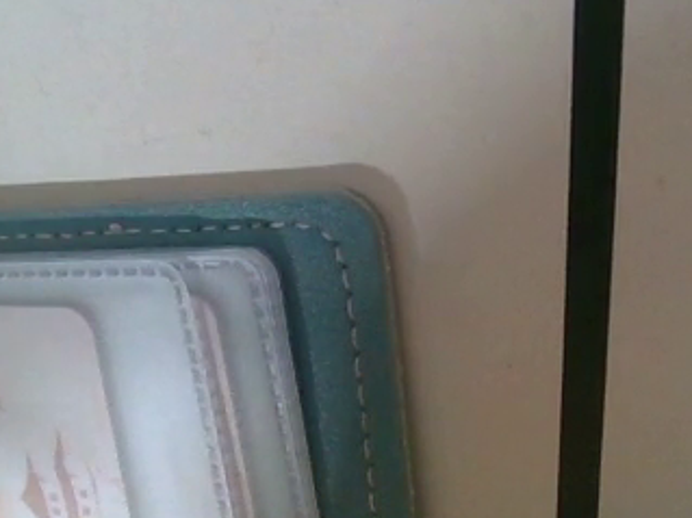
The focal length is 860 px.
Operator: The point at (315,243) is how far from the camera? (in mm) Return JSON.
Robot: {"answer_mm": 83}
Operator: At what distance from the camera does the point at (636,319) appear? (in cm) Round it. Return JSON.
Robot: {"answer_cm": 7}
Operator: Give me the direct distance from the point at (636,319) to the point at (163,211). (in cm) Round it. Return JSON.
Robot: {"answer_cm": 5}
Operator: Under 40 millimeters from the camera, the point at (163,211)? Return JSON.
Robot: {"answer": false}
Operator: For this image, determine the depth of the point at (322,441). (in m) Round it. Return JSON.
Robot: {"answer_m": 0.09}
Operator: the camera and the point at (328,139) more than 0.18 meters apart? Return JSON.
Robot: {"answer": false}
